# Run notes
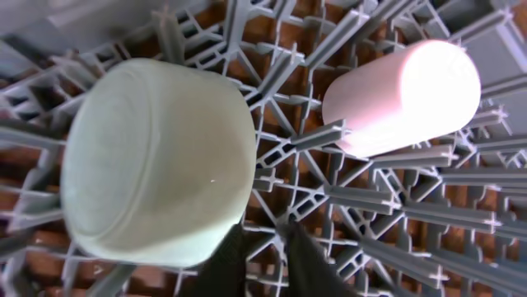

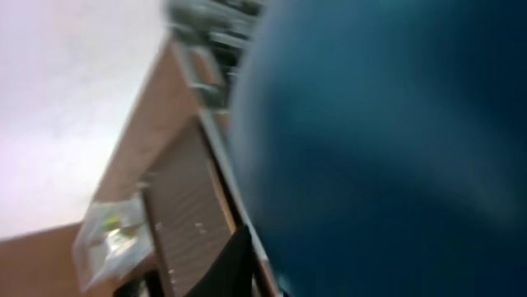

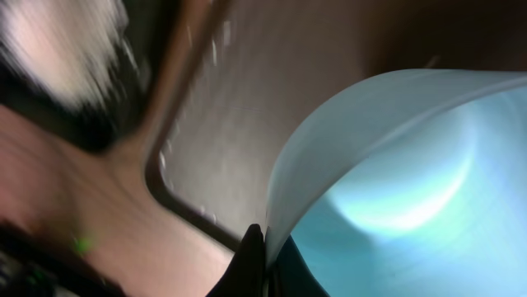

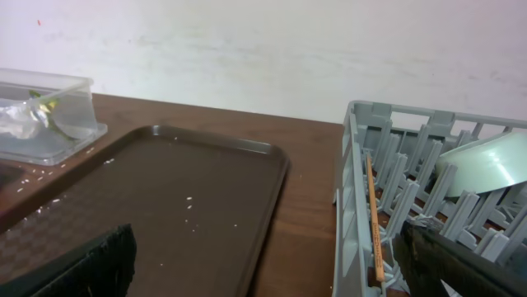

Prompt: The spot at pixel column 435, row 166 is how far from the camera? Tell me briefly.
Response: Around 0.363 meters.

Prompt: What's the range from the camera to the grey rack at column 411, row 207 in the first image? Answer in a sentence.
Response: I'd estimate 0.234 meters.

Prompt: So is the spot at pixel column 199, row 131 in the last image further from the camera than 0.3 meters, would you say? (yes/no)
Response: yes

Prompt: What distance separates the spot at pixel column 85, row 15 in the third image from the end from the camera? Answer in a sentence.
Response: It's roughly 0.426 meters from the lens.

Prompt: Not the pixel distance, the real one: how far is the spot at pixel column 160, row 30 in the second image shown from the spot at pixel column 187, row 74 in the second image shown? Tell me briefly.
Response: Looks like 0.281 meters.

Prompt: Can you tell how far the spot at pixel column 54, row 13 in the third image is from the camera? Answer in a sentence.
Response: That's 0.278 meters.

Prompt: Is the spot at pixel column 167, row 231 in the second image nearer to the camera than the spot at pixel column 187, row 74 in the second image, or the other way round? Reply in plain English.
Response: The spot at pixel column 187, row 74 in the second image, by the look of it.

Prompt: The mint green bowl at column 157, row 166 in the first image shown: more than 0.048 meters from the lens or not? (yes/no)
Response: yes

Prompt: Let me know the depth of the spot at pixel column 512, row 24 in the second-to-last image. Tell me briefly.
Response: Close to 0.200 meters.

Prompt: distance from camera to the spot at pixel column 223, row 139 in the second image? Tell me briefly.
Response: Depth: 0.268 meters.

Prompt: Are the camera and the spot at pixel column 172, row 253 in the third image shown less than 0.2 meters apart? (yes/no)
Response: no

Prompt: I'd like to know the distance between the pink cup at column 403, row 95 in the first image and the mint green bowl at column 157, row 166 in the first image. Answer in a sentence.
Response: My estimate is 0.139 meters.

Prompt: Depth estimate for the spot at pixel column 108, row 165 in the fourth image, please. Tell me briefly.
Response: 0.421 meters.

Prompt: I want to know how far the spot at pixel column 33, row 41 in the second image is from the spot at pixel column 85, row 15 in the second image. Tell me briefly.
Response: 0.093 meters

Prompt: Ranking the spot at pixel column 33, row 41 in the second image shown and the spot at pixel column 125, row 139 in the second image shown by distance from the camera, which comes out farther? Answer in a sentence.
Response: The spot at pixel column 125, row 139 in the second image shown lies farther out.

